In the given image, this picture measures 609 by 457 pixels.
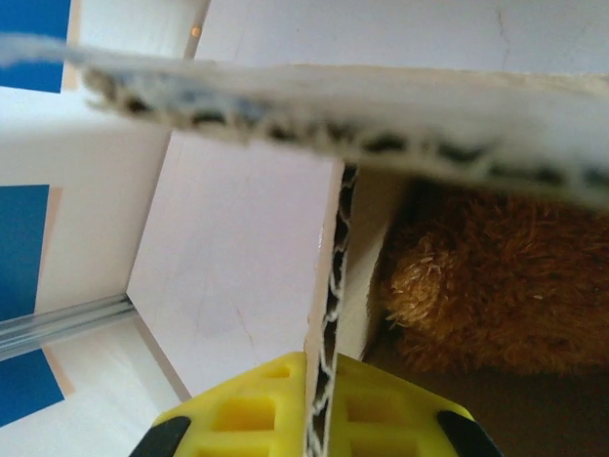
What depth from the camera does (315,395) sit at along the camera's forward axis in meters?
0.064

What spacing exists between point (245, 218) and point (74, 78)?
9.42 inches

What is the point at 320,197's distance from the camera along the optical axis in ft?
1.218

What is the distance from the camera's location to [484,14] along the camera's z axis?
260 mm

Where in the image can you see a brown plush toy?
[493,289]

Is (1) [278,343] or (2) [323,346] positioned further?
(1) [278,343]

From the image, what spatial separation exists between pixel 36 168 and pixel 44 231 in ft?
0.345

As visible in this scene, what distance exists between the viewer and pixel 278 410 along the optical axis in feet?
0.222

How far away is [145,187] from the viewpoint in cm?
58.1

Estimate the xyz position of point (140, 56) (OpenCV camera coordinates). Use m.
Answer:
(-0.192, -0.201, 0.446)

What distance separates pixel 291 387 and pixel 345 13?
0.337 m

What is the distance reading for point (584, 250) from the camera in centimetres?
13.7

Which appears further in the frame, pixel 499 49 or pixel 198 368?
pixel 198 368

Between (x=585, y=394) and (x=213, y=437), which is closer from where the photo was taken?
(x=213, y=437)

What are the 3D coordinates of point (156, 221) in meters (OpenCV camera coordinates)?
(-0.222, -0.011, 0.578)

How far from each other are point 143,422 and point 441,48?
0.634 meters

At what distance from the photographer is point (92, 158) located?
49.4 cm

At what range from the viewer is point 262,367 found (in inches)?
3.23
